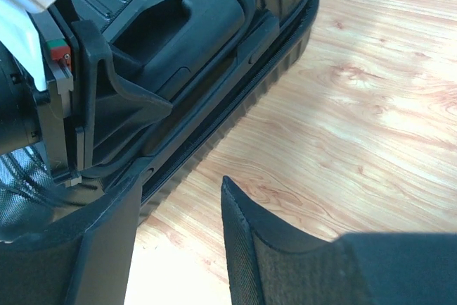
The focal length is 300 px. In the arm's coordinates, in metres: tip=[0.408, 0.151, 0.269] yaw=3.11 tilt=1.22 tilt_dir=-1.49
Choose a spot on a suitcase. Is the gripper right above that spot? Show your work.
Suitcase: at (214, 29)
Where the gripper would land: (243, 222)
Error right in the picture ≈ 0.011 m, ignoring height (the point only appears left of the landing spot because of the viewpoint)
Error up in the picture ≈ 0.125 m
Picture right, in the arm's axes = (cos(yaw), sin(yaw)) = (cos(3.11), sin(3.11)) = (-1.000, 0.032)
Picture up, in the arm's axes = (-sin(yaw), cos(yaw)) = (-0.032, -1.000)
Move = error right · picture right + error up · picture up = 0.011 · (-1.000, 0.032) + 0.125 · (-0.032, -1.000) = (-0.015, -0.125) m
Goal = tip + move = (0.408, 0.151) + (-0.015, -0.125) = (0.393, 0.026) m
Length of the move = √((-0.015)² + (-0.125)²) = 0.126 m
Lined up (within 0.02 m)? 0.126 ≥ 0.02, so no
